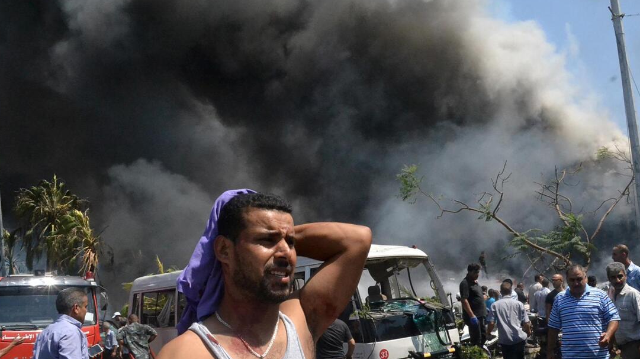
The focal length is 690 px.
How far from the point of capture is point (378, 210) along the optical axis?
26.8 m

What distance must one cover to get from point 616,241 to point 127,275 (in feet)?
67.0

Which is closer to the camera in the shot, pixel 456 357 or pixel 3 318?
pixel 456 357

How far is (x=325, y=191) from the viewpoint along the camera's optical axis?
28643mm

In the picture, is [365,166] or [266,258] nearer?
[266,258]

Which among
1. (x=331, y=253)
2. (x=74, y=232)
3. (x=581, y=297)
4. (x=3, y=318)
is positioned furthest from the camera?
(x=74, y=232)

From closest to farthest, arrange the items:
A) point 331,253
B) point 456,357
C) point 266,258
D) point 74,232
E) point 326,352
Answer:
point 266,258 < point 331,253 < point 326,352 < point 456,357 < point 74,232

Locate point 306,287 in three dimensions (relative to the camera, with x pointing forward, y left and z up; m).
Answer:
(1.95, 0.04, -0.31)

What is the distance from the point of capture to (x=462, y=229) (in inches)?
950

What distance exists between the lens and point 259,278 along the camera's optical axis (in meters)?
1.63

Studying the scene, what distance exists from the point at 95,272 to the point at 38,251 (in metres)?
3.73

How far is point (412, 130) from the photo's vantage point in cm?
2776

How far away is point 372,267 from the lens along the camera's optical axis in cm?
890

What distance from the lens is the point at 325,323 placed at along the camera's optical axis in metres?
1.94

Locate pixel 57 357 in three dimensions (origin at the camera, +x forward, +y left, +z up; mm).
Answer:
(4370, 1663, -1128)

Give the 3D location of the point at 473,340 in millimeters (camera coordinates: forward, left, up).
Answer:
(9630, -2135, -2242)

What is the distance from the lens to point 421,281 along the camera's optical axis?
9.22 m

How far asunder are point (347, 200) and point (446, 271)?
229 inches

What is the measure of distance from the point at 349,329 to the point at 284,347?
6464mm

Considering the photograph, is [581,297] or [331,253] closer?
[331,253]

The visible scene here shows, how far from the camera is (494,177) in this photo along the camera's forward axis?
80.0 feet

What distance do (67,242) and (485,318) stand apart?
702 inches

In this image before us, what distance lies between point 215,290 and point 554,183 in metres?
11.9
